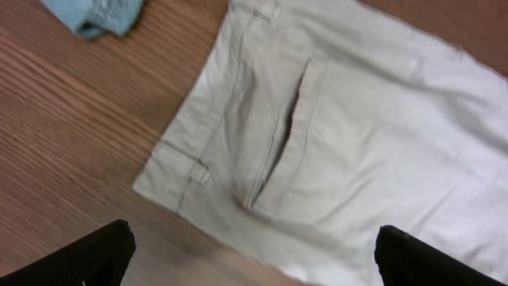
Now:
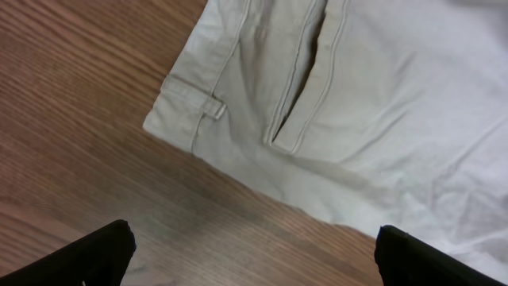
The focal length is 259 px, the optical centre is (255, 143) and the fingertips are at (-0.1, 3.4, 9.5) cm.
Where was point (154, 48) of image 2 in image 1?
[148, 113]
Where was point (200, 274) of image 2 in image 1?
out of view
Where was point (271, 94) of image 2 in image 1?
[251, 163]
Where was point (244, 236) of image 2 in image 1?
out of view
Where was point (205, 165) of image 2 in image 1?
[190, 224]
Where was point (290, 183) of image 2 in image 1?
[267, 243]
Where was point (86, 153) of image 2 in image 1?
[74, 208]
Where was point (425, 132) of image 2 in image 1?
[388, 195]
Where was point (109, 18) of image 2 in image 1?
[111, 86]
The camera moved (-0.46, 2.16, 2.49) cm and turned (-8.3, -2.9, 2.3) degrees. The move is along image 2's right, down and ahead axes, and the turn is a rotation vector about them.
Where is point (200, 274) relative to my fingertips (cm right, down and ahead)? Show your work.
In image 1: out of view, so can't triangulate
Depth ≈ 23.6 cm
Right of the camera = (x − centre x) × depth ÷ focal length = (200 − 255) × 23.6 ÷ 259 = -5.0 cm
Down from the camera = (y − centre y) × depth ÷ focal length = (274 − 143) × 23.6 ÷ 259 = 11.9 cm
Offset = (right, down, depth) − fingertips = (-5.0, 11.9, 23.6) − (-0.1, 3.4, 9.5) = (-4.9, 8.5, 14.1) cm
Between the fingers? no
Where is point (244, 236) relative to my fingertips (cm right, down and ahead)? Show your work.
In image 1: out of view, so can't triangulate
Depth ≈ 23.5 cm
Right of the camera = (x − centre x) × depth ÷ focal length = (244 − 255) × 23.5 ÷ 259 = -1.0 cm
Down from the camera = (y − centre y) × depth ÷ focal length = (236 − 143) × 23.5 ÷ 259 = 8.4 cm
Offset = (right, down, depth) − fingertips = (-1.0, 8.4, 23.5) − (-0.1, 3.4, 9.5) = (-0.9, 5.0, 14.0) cm
Between the fingers? no
